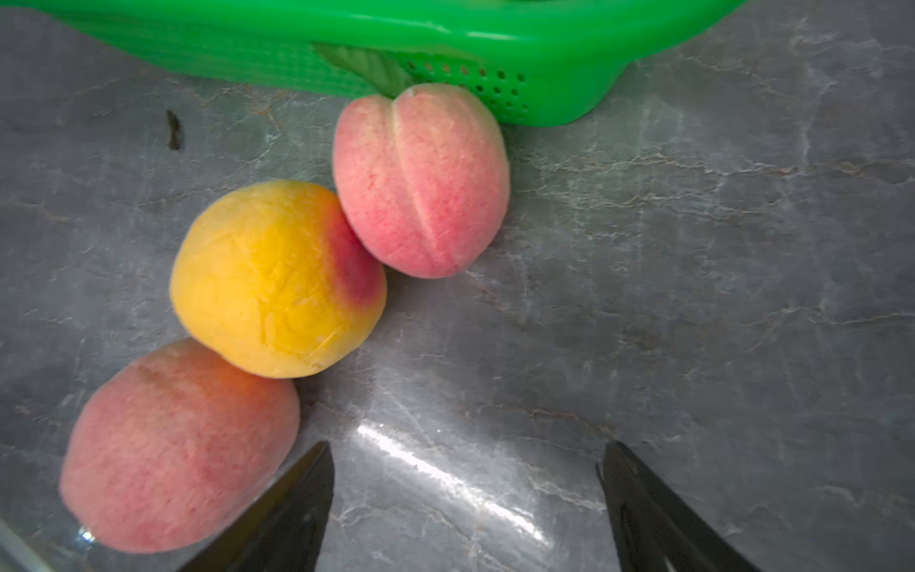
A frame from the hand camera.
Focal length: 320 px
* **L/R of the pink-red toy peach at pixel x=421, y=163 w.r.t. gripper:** left
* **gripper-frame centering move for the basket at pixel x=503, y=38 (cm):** right 0.9 / up 10.2
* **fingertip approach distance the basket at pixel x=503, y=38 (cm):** 3.3
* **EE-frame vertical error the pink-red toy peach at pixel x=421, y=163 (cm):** up 7.1
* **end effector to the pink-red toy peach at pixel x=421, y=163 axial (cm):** 5.5
